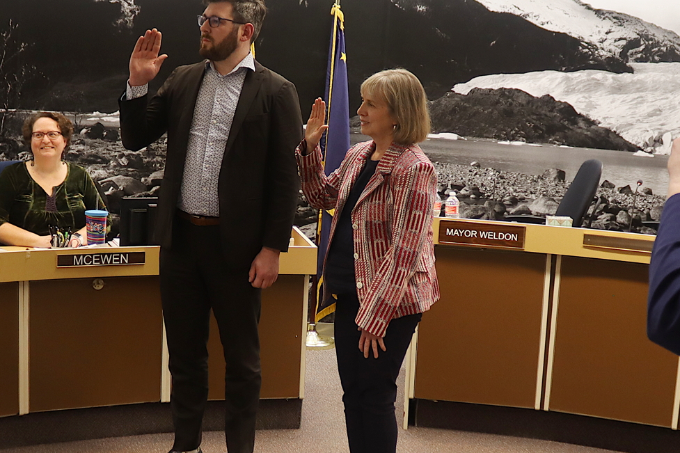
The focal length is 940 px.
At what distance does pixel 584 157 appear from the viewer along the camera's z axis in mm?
6623

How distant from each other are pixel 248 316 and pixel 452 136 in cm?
358

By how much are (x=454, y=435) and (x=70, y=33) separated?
359 cm

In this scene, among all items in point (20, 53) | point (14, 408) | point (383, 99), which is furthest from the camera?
point (20, 53)

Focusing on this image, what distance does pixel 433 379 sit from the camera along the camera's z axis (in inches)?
164

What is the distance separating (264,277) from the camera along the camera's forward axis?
10.8ft

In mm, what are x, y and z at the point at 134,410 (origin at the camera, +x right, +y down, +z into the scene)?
(-878, 790, 3962)

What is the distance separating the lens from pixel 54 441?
385cm

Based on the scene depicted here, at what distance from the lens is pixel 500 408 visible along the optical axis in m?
4.18

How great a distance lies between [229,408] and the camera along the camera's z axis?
345cm

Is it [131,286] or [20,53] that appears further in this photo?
[20,53]

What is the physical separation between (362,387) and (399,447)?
3.44ft

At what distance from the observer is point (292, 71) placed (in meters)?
6.42

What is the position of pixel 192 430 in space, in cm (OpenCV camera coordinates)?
(-56, 78, 352)

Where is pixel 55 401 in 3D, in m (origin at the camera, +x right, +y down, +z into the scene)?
(-1.17, 0.72, 3.79)

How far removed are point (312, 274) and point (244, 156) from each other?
844 mm

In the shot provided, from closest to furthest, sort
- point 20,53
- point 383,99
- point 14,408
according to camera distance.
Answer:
point 383,99 < point 14,408 < point 20,53

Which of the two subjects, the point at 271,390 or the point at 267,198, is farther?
the point at 271,390

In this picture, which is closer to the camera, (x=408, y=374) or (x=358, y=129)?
(x=408, y=374)

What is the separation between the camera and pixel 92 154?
20.2ft

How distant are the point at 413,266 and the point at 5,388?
1.82 meters

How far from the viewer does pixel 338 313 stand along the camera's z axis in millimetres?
3061

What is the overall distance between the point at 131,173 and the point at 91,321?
262 centimetres
